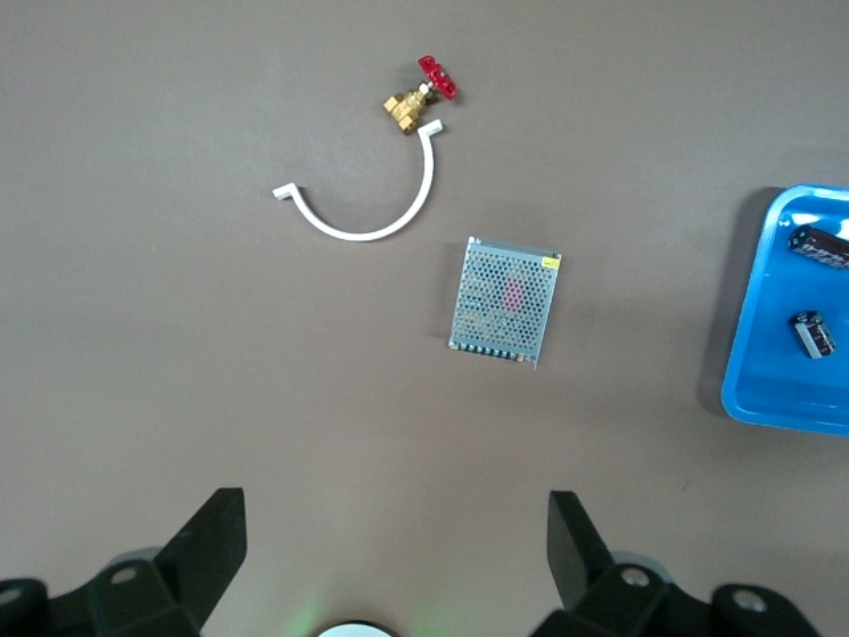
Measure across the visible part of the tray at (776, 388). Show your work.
Physical span ≈ 26.0 cm
Edges: (785, 191), (785, 427)
Span in pixels = 427 - 191 = 236 px
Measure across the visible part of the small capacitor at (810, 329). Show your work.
Physical span ≈ 5.4 cm
Edges: (801, 311), (823, 355)
Span in pixels = √((823 - 801)² + (355 - 311)²) = 49 px
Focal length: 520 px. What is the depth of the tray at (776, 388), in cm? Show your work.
Distance from the camera = focal length · physical span / span in pixels = 520 · 26.0 / 236 = 57.3 cm
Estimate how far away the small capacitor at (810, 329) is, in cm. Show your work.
Distance from the camera = focal length · physical span / span in pixels = 520 · 5.4 / 49 = 57.3 cm
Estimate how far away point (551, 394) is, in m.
0.61
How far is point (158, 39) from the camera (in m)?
0.56
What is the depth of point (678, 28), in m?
0.53
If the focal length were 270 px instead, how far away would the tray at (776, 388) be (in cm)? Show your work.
Distance from the camera = focal length · physical span / span in pixels = 270 · 26.0 / 236 = 29.7 cm
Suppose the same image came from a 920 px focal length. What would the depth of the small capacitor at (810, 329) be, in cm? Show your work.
Distance from the camera = focal length · physical span / span in pixels = 920 · 5.4 / 49 = 101.4 cm
